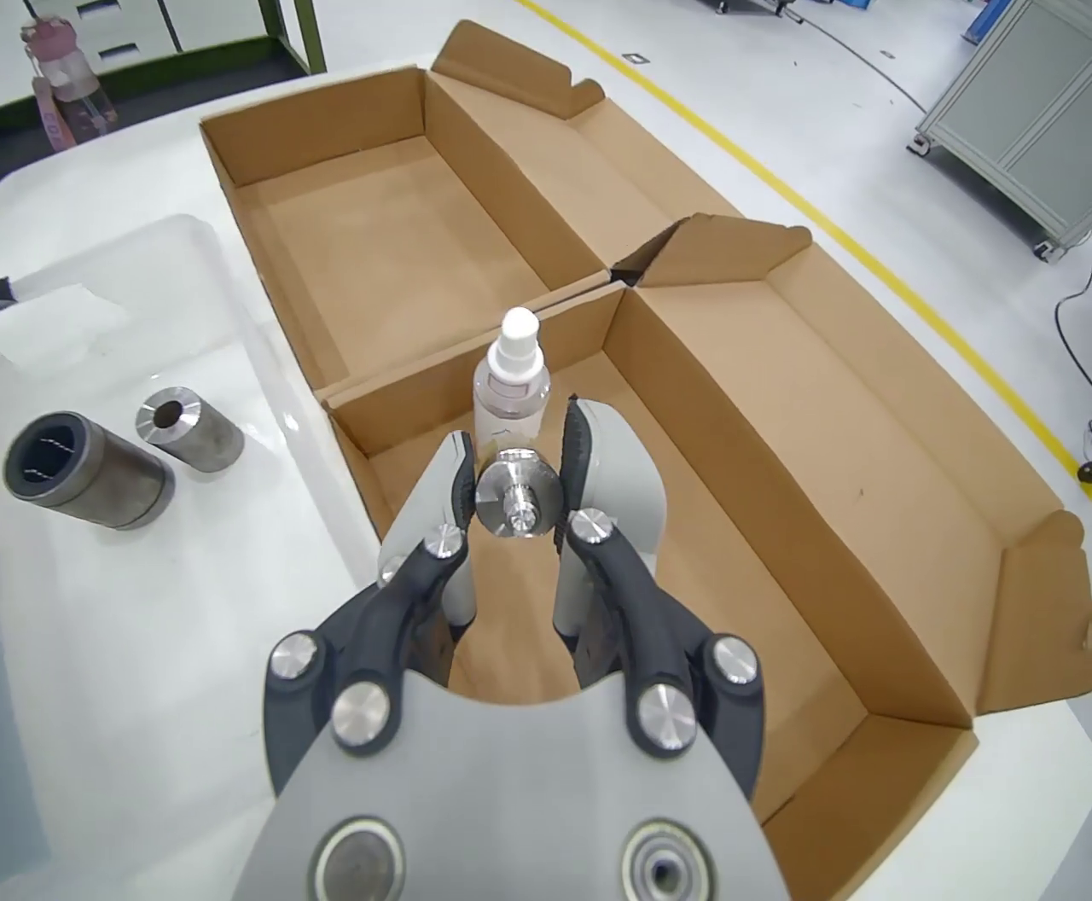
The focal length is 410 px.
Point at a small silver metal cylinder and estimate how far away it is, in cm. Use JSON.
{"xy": [180, 423], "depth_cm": 23.3}
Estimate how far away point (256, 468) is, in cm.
27.8
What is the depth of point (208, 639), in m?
0.233
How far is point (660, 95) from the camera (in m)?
1.827
